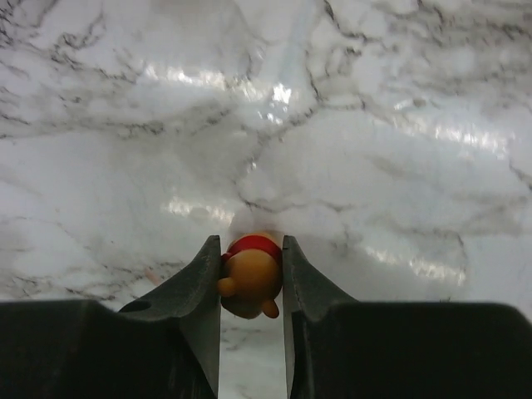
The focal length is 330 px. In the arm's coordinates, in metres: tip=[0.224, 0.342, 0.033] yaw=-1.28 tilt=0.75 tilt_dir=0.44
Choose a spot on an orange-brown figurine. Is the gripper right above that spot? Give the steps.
Orange-brown figurine: pixel (249, 283)
Going straight down, the gripper lands at: (254, 244)
Offset right in the picture ≈ 0.003 m
Offset up in the picture ≈ -0.006 m
Picture right, in the arm's axes = (cos(yaw), sin(yaw)) = (cos(-1.28), sin(-1.28)) = (0.287, -0.958)
Picture up, in the arm's axes = (-sin(yaw), cos(yaw)) = (0.958, 0.287)
Move = offset right × picture right + offset up × picture up = 0.003 × (0.287, -0.958) + (-0.006) × (0.958, 0.287) = (-0.005, -0.005) m
Goal = tip + move = (0.224, 0.342) + (-0.005, -0.005) = (0.219, 0.337) m
Length of the move = √((-0.005)² + (-0.005)²) = 0.007 m
Lined up (within 0.02 m)? 0.007 < 0.02, so yes
